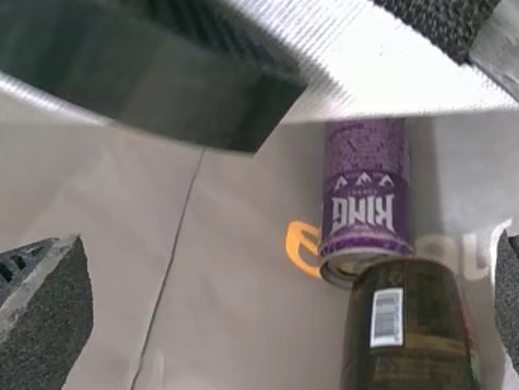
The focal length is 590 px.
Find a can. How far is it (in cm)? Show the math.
Location: (366, 151)
Edge pixels: (323, 204), (407, 200)
Apparent size = sqrt((407 - 323)**2 + (204 - 200)**2) = 84 px
True size ~ 5.0 cm
Distance from the camera = focal length * true size / apparent size = 590 * 5.0 / 84 = 35.1 cm
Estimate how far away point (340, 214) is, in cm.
33.3
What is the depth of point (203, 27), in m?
0.115
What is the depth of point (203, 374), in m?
0.277
